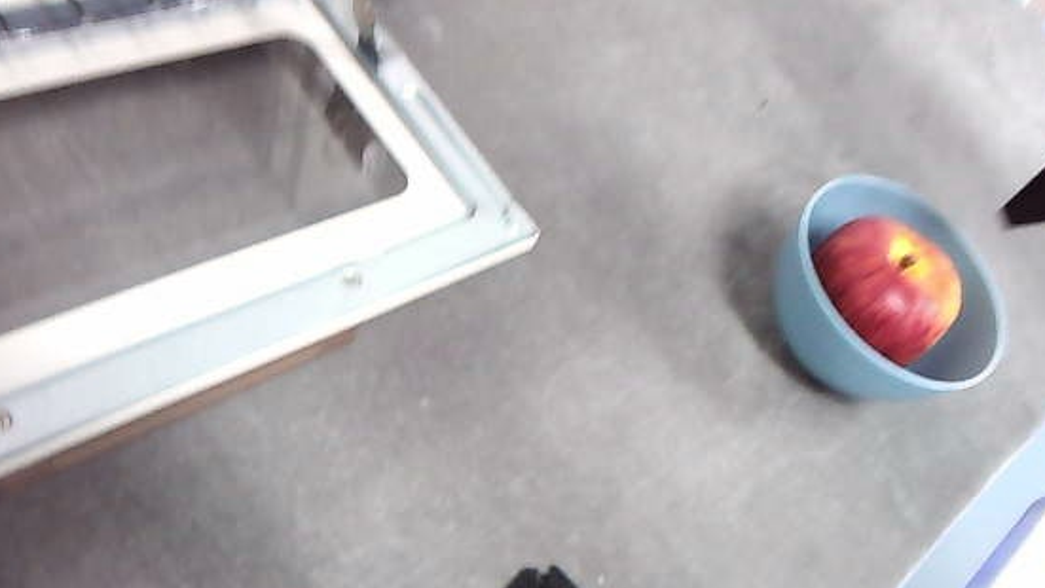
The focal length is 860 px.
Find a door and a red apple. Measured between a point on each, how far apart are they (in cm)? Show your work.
Door: at (167, 249), depth ≈ 34.6 cm
Red apple: at (886, 283), depth ≈ 41.5 cm
Gap in the image plane ≈ 31.5 cm
Depth gap = 41.5 - 34.6 = 6.9 cm
Total distance = sqrt(gap in the image plane^2 + depth gap^2) = sqrt(31.5^2 + 6.9^2) = 32.2 cm
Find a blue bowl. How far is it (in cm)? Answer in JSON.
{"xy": [810, 317], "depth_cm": 41.3}
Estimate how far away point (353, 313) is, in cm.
31.0
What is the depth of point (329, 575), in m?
0.313
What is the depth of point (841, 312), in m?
0.424
